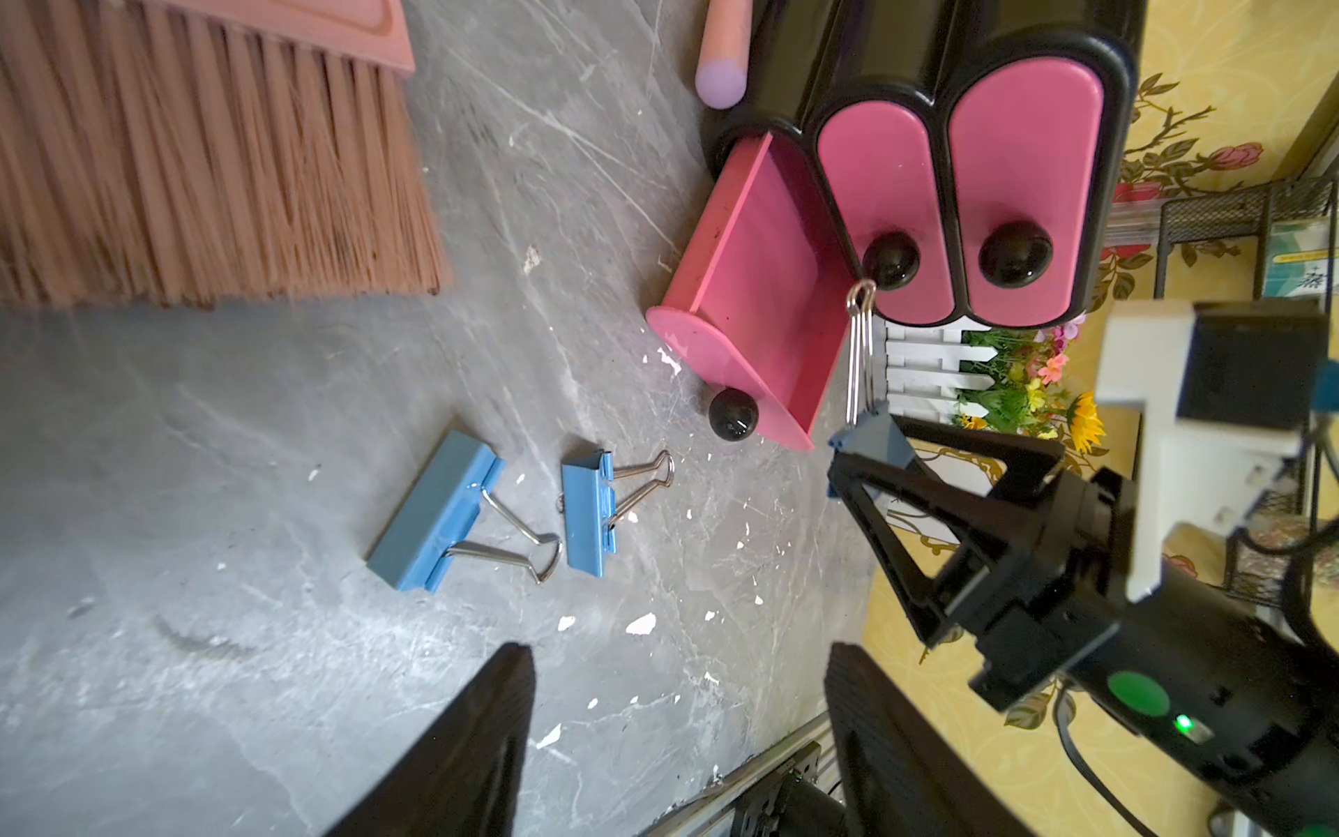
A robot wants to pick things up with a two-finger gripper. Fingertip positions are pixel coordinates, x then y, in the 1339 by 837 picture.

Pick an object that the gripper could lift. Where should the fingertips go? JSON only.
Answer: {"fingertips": [[363, 633], [506, 410]]}

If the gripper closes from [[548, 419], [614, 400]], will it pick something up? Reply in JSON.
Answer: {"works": false, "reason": "misses"}

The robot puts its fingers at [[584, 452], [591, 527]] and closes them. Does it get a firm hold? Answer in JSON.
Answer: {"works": false, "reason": "finger_hits_object"}

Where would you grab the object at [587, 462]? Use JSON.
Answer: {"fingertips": [[529, 557], [639, 473]]}

